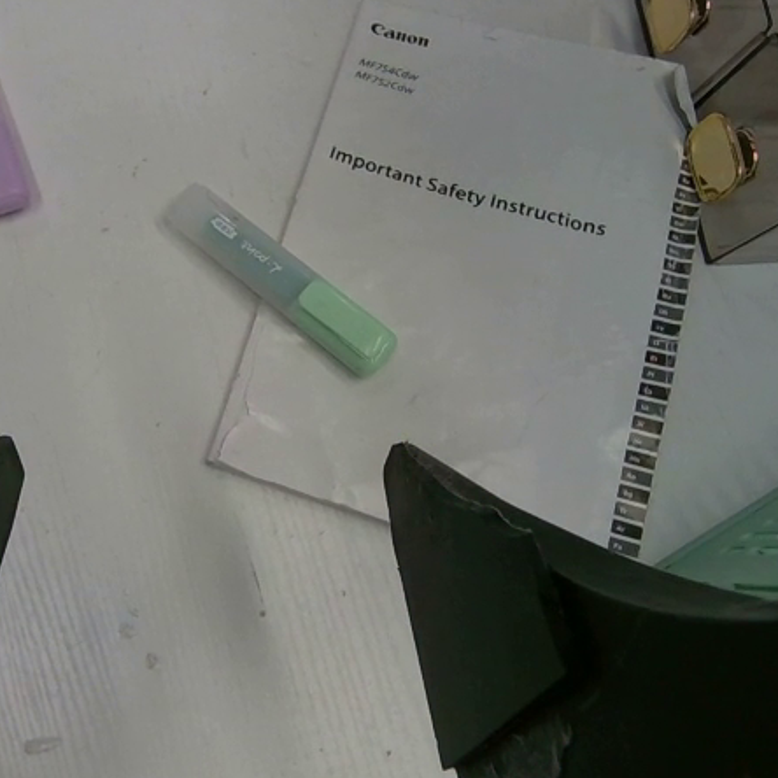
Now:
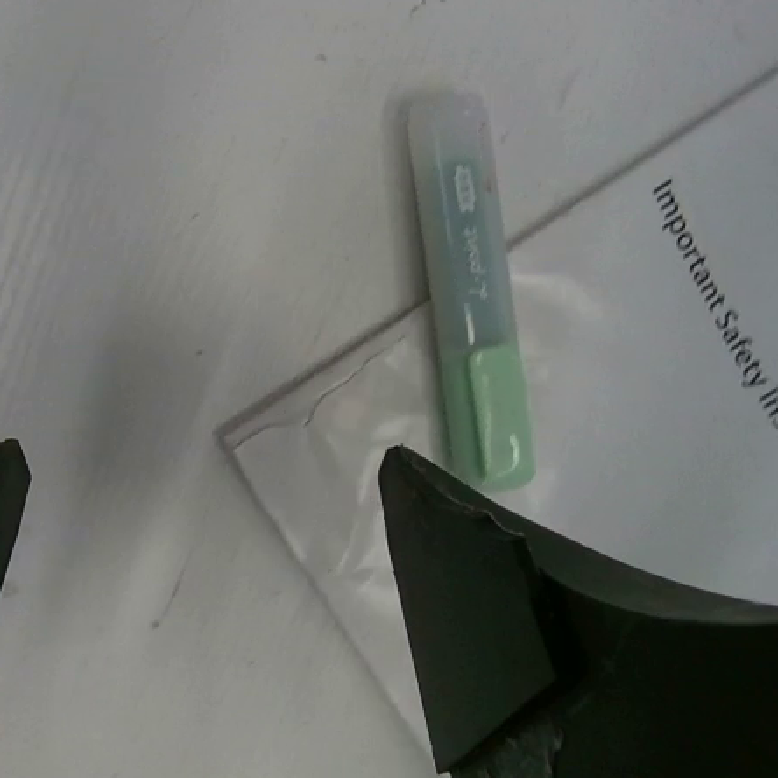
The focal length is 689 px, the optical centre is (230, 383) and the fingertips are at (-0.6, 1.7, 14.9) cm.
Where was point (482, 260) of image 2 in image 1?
[264, 253]
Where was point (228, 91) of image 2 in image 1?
[69, 280]
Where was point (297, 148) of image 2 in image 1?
[126, 279]
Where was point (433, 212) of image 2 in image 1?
[219, 251]
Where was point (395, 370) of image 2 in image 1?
[274, 347]
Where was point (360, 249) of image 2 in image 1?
[202, 302]
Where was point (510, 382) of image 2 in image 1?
[334, 299]
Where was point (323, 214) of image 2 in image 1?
[167, 300]
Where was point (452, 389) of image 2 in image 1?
[309, 328]
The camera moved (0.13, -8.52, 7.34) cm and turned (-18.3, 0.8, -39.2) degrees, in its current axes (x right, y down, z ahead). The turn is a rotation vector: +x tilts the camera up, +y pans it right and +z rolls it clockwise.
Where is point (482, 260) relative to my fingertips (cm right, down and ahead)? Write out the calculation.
Match in image 1: (264, 253)
Lens distortion: small
Without the rotation = (264, 253) rotated by (18.3, -0.8, 39.2) degrees = (419, 77)
Parallax in y = 77 - 260 = -183 px
Pixels from centre = 77 - 383 = -306 px
Depth = (focal length * move down - pixels from centre * move ahead) / parallax = (689 * (-8.52) - (-306) * 7.34) / (-183) = (-5870.28 - (-2246.04)) / (-183) = -3624.24 / (-183) = 19.8 cm
Right of the camera = (x - centre x) * depth / focal length = (482 - 230) * 19.8 / 689 = 7.2 cm
Down from the camera = (y - centre y) * depth / focal length = (260 - 383) * 19.8 / 689 = -3.5 cm
Offset = (right, down, depth) - fingertips = (7.2, -3.5, 19.8) - (-0.6, 1.7, 14.9) = (7.8, -5.2, 4.9) cm
If I closed now, would that point be between the fingertips? no
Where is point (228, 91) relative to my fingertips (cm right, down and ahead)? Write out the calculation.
Match in image 1: (69, 280)
Lens distortion: small
Without the rotation = (69, 280) rotated by (18.3, -0.8, 39.2) degrees = (232, -45)
Parallax in y = -45 - 91 = -136 px
Pixels from centre = -45 - 383 = -428 px
Depth = (focal length * move down - pixels from centre * move ahead) / parallax = (689 * (-8.52) - (-428) * 7.34) / (-136) = (-5870.28 - (-3141.52)) / (-136) = -2728.76 / (-136) = 20.1 cm
Right of the camera = (x - centre x) * depth / focal length = (228 - 230) * 20.1 / 689 = -0.1 cm
Down from the camera = (y - centre y) * depth / focal length = (91 - 383) * 20.1 / 689 = -8.5 cm
Offset = (right, down, depth) - fingertips = (-0.1, -8.5, 20.1) - (-0.6, 1.7, 14.9) = (0.5, -10.2, 5.2) cm
If I closed now, would that point be between the fingertips? no
